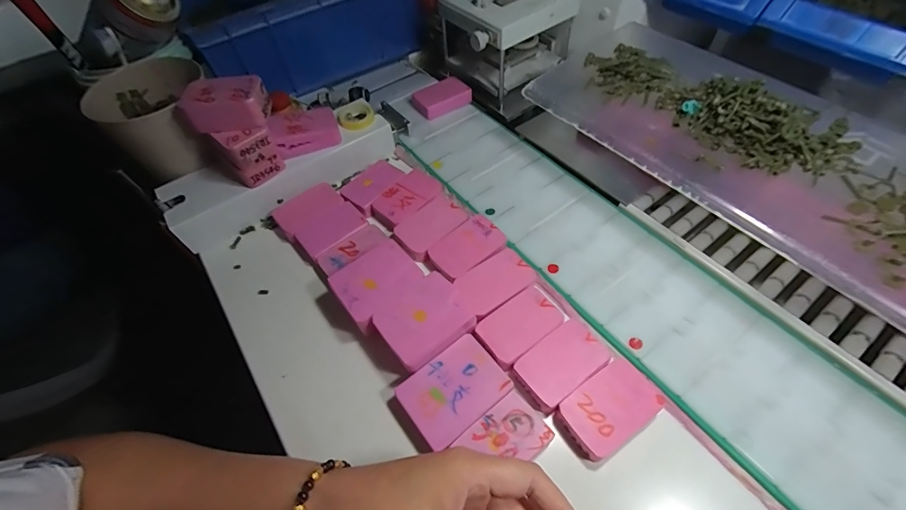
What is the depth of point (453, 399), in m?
0.301
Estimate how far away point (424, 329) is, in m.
0.319
